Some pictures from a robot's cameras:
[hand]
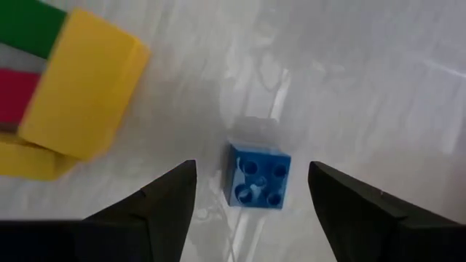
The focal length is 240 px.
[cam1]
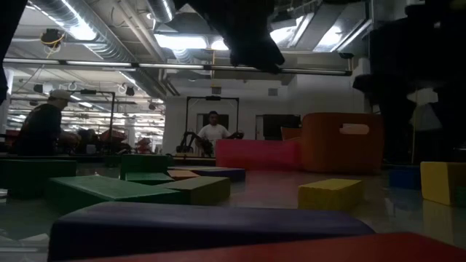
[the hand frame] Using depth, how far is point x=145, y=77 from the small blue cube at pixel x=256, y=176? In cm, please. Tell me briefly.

Around 8.3 cm.

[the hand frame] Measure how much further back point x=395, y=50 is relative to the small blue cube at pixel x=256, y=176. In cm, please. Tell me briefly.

Depth difference is 2.6 cm.

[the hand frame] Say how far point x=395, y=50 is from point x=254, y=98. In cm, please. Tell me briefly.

Roughly 10.1 cm.

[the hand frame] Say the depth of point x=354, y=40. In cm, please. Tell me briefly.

15.0 cm, roughly.

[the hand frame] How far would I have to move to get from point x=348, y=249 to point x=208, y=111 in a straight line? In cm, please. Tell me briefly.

Best guess: 9.6 cm.

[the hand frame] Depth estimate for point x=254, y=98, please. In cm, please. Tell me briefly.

Its depth is about 14.4 cm.

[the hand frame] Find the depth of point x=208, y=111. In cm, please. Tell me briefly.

Maybe 14.1 cm.

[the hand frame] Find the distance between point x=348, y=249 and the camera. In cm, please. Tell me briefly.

About 8.2 cm from the camera.

